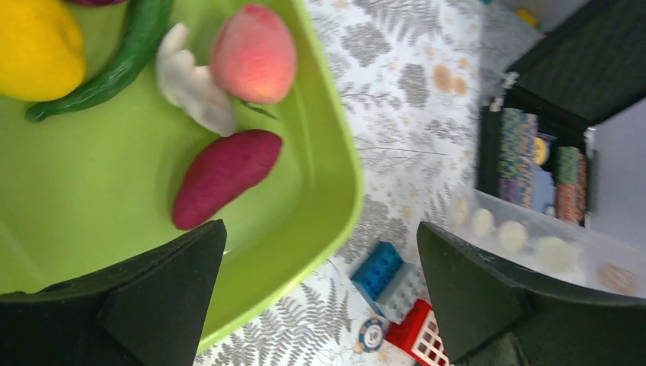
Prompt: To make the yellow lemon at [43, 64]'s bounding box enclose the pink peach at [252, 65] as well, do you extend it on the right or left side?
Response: right

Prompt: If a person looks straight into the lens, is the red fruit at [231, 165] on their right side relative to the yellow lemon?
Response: no

